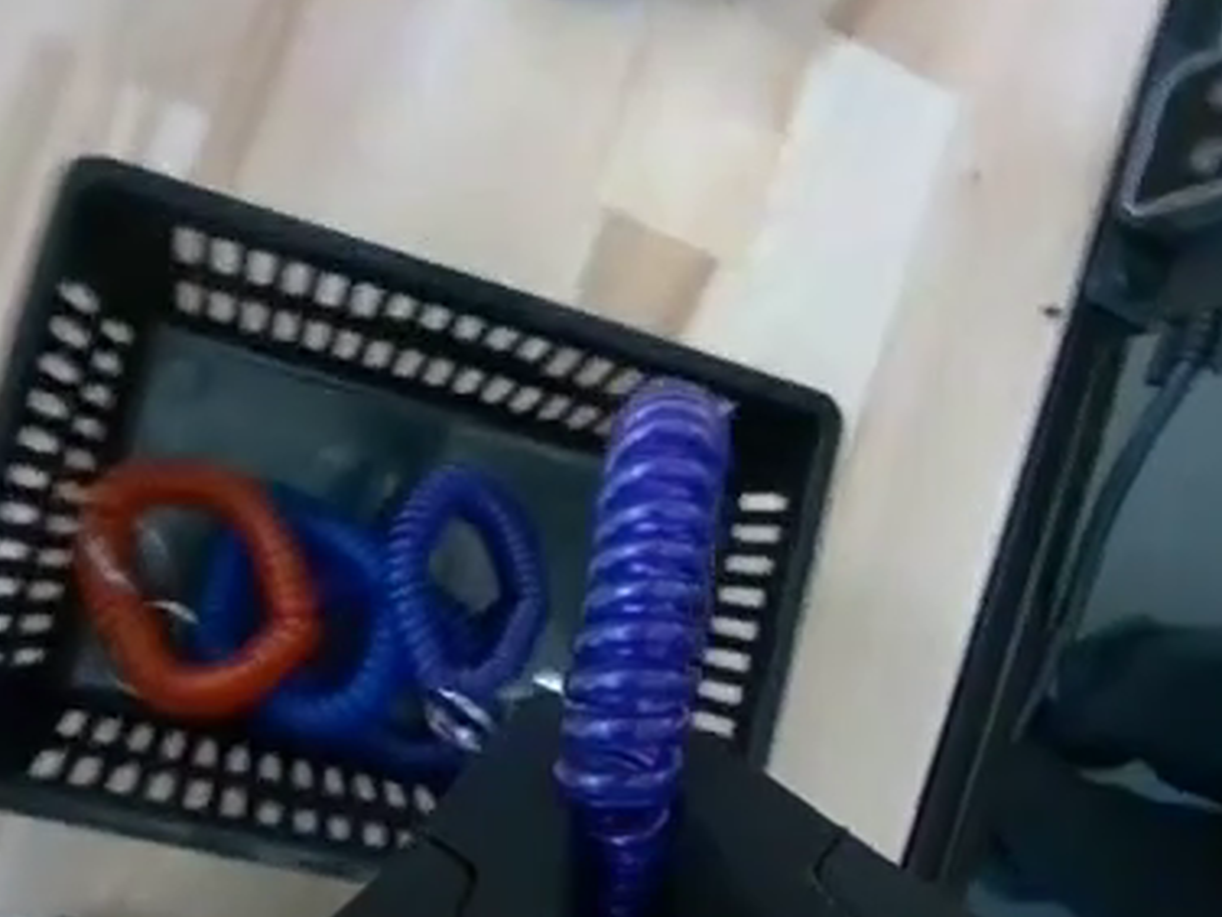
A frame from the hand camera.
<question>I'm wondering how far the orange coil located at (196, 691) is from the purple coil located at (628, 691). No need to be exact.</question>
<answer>15 cm.</answer>
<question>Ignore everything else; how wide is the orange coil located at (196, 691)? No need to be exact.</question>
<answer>4 cm.</answer>
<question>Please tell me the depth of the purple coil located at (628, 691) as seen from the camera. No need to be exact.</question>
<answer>8 cm.</answer>
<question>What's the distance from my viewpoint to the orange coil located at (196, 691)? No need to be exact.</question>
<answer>21 cm.</answer>
